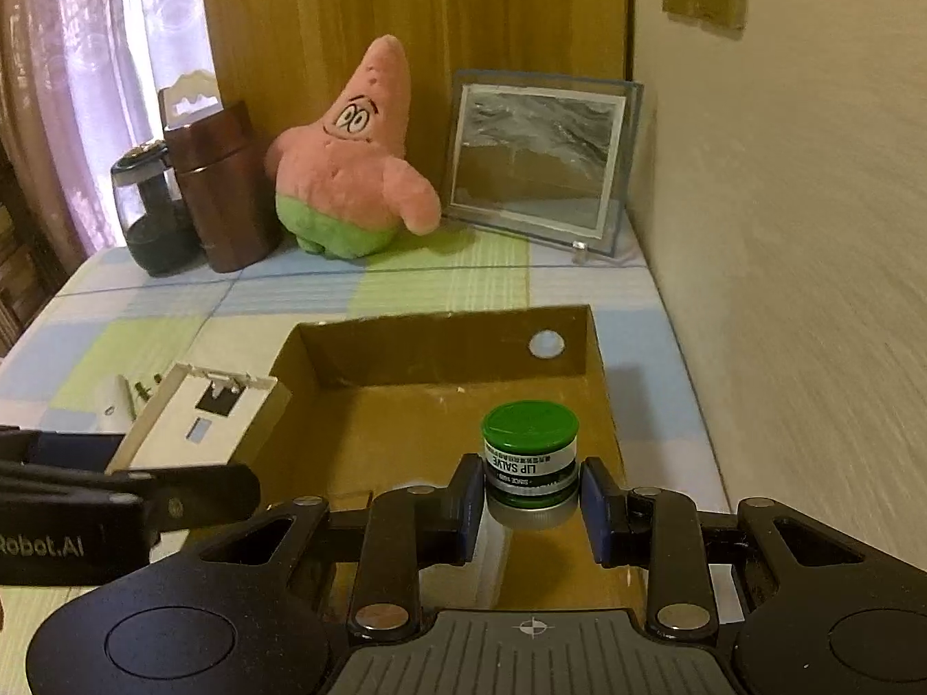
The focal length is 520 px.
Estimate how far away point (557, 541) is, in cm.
28.5
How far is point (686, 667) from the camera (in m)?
0.048
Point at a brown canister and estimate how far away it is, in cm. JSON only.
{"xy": [225, 187], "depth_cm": 50.0}
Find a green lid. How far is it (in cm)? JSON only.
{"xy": [523, 426], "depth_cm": 13.9}
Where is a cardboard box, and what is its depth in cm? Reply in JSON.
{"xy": [389, 398], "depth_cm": 37.8}
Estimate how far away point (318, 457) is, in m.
0.335
